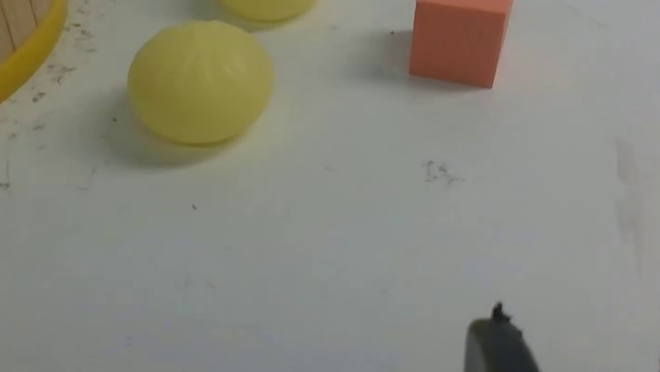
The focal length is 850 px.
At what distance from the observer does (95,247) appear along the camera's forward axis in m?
0.282

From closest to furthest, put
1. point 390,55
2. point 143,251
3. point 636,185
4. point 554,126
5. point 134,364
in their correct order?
point 134,364
point 143,251
point 636,185
point 554,126
point 390,55

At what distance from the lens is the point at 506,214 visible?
29.8 cm

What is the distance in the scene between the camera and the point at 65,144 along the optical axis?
0.320 m

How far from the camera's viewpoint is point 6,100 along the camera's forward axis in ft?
1.110

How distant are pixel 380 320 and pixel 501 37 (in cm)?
12.9

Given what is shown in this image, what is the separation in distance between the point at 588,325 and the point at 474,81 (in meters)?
0.120

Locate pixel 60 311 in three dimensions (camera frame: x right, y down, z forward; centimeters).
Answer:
(-8.5, 4.0, 26.2)

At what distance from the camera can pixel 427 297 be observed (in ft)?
0.888

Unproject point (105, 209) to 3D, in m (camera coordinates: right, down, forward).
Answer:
(-0.080, 0.008, 0.296)

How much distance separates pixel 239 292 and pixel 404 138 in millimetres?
96

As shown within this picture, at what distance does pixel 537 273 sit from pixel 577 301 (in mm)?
15

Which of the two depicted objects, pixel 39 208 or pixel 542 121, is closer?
pixel 39 208

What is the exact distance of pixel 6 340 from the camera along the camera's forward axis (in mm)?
254

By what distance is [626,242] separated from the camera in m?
0.290

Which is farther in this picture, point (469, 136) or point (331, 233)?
point (469, 136)

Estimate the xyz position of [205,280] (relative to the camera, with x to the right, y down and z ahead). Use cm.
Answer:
(-4.0, 3.1, 27.3)

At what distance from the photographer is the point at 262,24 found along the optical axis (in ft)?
1.248

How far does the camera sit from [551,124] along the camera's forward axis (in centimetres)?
33.3

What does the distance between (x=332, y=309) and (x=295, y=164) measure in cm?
6.8

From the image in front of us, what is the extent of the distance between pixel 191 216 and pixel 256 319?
5.1cm

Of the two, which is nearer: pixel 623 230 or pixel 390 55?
pixel 623 230

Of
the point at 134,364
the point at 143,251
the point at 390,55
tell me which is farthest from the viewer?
the point at 390,55
